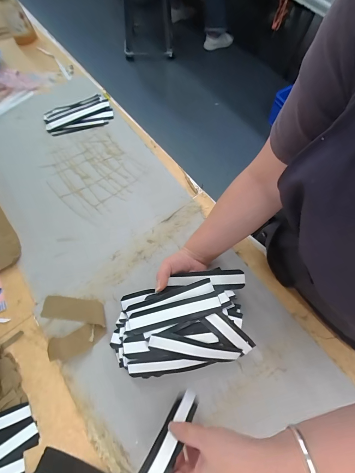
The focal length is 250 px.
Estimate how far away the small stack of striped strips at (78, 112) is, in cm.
63.3
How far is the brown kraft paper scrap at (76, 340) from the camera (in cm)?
41.9
